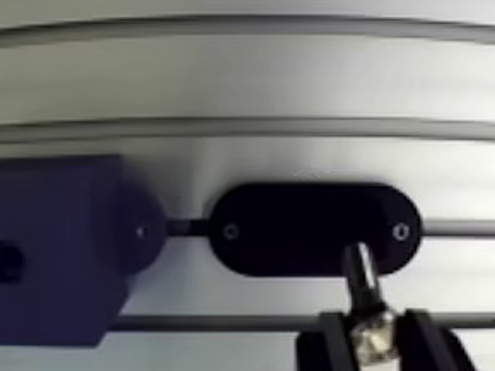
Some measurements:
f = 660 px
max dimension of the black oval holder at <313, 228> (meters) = 0.117
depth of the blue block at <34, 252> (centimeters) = 25.6
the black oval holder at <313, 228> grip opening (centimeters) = 4.5
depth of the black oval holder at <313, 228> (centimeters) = 31.3
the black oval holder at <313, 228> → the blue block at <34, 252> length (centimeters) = 13.1
